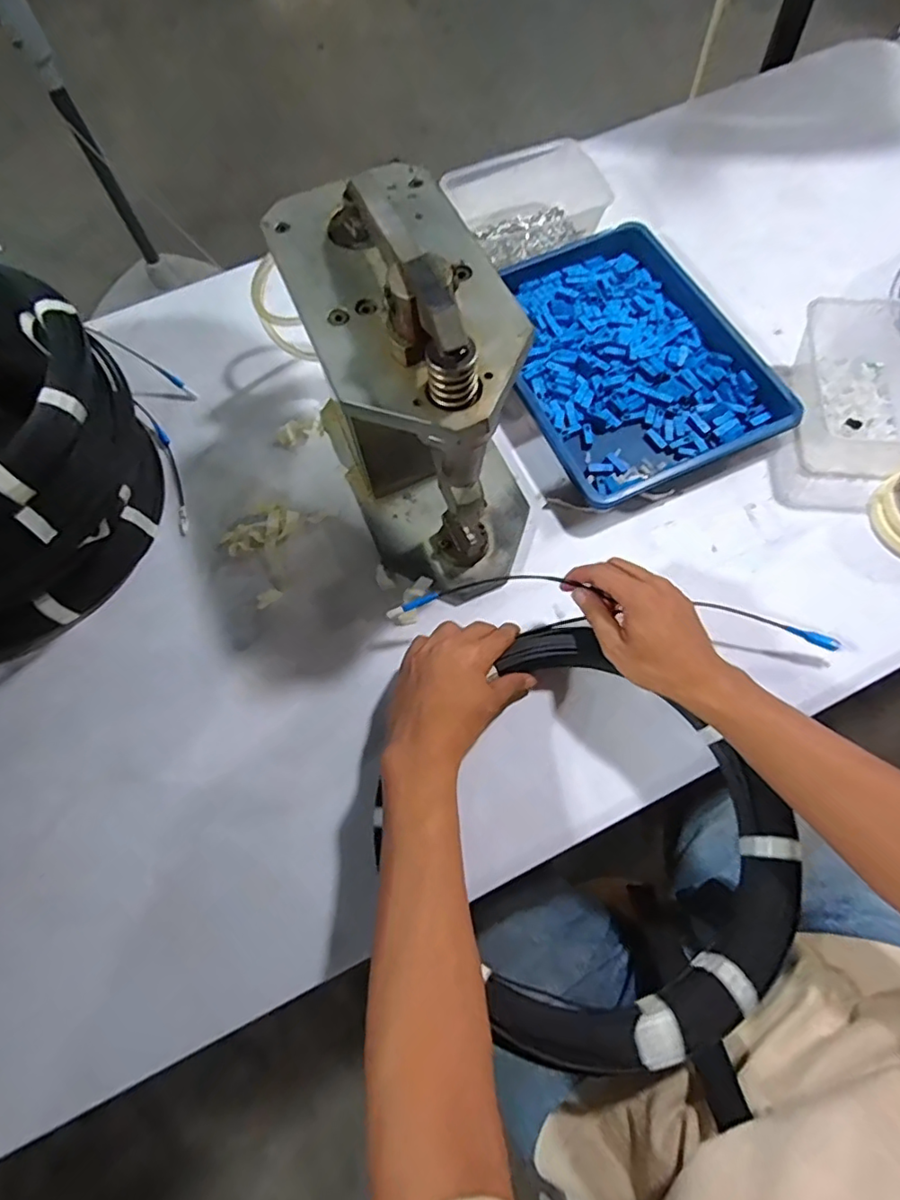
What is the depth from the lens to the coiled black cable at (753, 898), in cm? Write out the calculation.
Opposite edges: (584, 620), (584, 1072)
Actual size across the view ≈ 33.1 cm
Size in pixels = 1072 − 620 = 452 px
Focal length ≈ 570 px
Distance from the camera = focal length × actual size / size in pixels = 570 × 33.1 / 452 = 41.7 cm
